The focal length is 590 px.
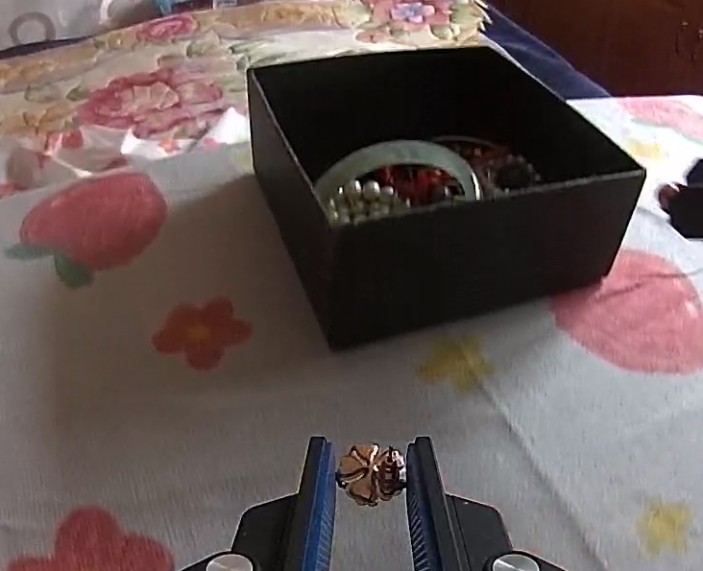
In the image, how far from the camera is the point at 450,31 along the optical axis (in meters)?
1.221

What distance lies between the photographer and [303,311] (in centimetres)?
22.4

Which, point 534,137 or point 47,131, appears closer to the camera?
point 534,137

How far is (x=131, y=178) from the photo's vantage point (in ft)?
0.952

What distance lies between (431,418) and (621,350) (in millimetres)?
84

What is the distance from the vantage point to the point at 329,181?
0.240 metres

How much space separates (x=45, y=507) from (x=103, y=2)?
1.994m

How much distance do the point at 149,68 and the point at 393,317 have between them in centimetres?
106.7

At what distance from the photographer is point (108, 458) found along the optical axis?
174mm

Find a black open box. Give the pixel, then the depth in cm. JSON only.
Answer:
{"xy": [470, 252], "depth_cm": 19.7}

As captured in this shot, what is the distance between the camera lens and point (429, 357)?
20.9 cm

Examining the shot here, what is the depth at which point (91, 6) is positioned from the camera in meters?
1.689

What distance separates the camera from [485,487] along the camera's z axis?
0.563 ft

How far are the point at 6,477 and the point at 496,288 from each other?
7.37 inches

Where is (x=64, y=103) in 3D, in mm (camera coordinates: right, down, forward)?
(-541, -347, 986)

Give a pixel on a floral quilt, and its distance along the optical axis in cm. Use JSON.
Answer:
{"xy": [143, 89], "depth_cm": 101.3}

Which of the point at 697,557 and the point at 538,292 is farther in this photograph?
the point at 538,292

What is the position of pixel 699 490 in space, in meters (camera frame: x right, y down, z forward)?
(0.118, 0.069, 0.166)

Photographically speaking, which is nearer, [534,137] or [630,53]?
[534,137]

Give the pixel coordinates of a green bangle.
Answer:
(402, 166)
